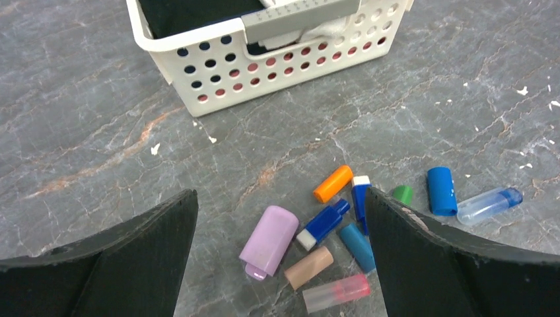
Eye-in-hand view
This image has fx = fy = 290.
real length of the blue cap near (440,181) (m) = 0.032
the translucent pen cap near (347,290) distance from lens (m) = 0.167
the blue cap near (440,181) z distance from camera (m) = 0.193
